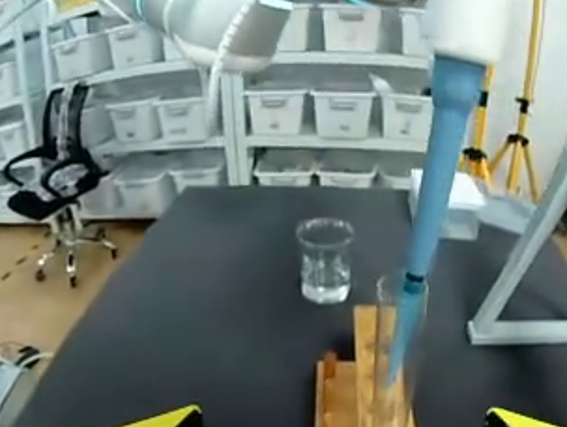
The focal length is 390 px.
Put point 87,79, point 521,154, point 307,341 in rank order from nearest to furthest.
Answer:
point 307,341 < point 521,154 < point 87,79

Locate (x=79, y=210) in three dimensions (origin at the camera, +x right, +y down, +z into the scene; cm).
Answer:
(-134.7, -6.3, 236.2)

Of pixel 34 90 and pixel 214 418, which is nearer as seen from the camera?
pixel 214 418

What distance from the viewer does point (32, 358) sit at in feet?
4.437

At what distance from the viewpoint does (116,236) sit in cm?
226.3

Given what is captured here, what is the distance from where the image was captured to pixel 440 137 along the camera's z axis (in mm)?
115

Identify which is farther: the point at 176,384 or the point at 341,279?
the point at 341,279

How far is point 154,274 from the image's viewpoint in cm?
53.4

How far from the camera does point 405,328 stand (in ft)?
0.490

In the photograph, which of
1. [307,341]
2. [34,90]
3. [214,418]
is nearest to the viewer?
[214,418]

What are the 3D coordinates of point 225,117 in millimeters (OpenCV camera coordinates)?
(-297, -485, 1934)

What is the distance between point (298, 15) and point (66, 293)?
1738 mm

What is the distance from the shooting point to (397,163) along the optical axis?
2.153m

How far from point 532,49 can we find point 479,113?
497mm

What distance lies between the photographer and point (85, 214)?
2.367 meters

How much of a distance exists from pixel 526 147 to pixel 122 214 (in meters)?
2.325

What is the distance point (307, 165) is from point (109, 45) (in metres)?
1.351

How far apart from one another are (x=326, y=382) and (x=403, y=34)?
1.738 m

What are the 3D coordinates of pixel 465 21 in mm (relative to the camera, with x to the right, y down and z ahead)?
(49, -57, 96)

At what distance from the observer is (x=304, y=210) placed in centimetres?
68.3

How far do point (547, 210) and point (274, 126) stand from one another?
170.8 centimetres

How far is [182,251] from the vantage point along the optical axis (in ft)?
1.912

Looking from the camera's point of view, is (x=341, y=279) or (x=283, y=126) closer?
(x=341, y=279)
